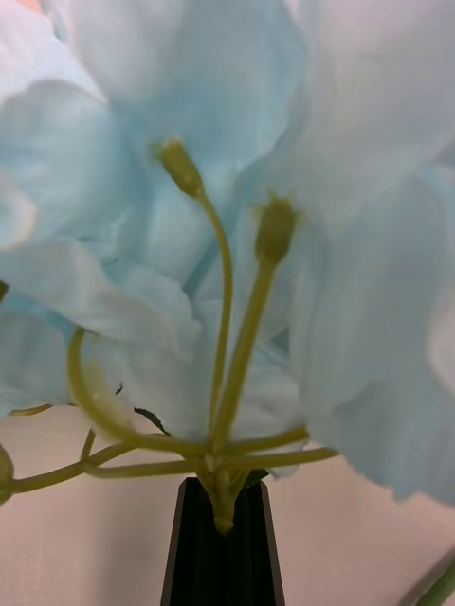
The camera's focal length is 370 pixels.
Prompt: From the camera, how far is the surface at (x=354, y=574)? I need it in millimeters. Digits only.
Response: 137

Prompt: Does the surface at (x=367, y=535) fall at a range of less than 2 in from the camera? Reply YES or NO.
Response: NO

